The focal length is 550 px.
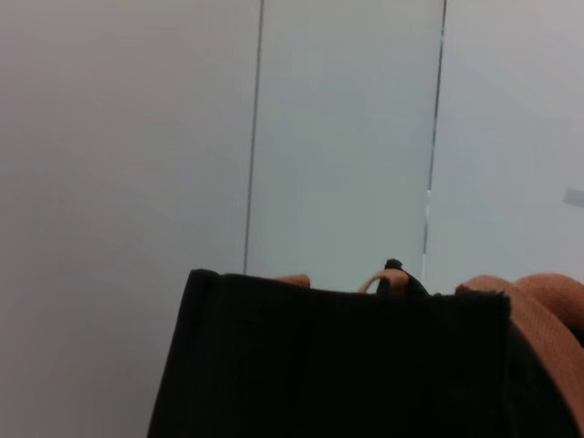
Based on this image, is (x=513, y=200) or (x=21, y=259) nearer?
(x=21, y=259)

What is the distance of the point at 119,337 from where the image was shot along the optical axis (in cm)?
45.9

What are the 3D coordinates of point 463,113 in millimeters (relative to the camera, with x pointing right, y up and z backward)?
(257, 157, -812)

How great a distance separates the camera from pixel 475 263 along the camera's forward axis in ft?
2.666

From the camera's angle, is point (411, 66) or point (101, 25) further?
point (411, 66)

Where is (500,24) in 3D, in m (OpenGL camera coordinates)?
(0.300, 0.276, -0.785)

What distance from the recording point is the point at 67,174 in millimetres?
408

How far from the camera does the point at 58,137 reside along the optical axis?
0.399m

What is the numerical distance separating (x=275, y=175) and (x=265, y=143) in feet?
0.123

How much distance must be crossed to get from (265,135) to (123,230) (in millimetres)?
174

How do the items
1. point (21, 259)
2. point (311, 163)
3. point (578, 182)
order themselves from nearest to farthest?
point (21, 259)
point (311, 163)
point (578, 182)

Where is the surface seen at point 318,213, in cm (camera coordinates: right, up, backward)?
(3.7, 1.0, -62.9)

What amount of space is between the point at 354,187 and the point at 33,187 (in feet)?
1.274

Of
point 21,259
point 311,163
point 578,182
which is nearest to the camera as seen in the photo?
point 21,259

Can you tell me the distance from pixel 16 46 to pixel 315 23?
31.4 cm

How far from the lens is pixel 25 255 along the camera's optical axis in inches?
15.37

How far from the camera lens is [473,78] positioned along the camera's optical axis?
2.639 feet

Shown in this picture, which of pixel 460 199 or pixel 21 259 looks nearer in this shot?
pixel 21 259

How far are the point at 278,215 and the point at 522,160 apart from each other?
0.397 m

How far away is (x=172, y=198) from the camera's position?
1.597 feet

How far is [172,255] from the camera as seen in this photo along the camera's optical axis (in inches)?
19.42

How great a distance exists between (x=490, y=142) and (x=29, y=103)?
2.050 feet

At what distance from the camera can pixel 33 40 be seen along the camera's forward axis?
14.84 inches
